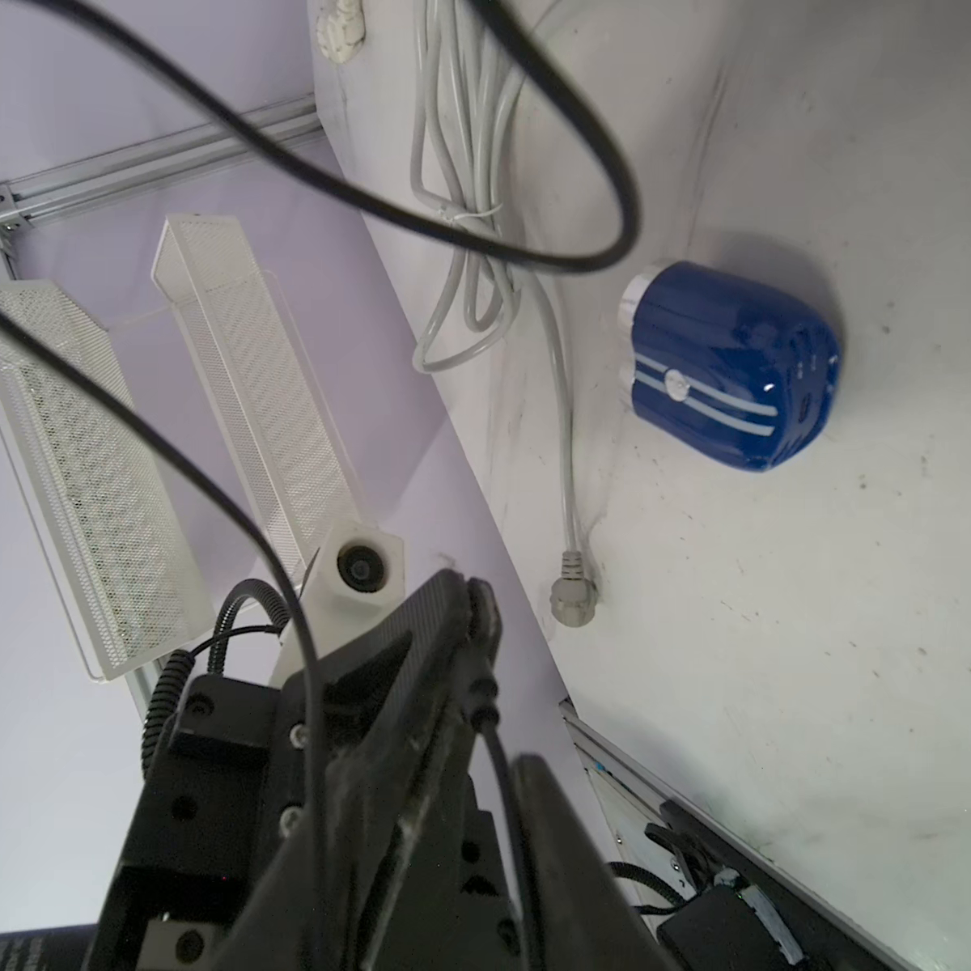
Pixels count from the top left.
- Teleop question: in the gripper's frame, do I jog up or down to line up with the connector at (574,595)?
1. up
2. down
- 2.
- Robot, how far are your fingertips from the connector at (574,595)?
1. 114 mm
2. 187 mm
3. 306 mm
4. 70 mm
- 3.
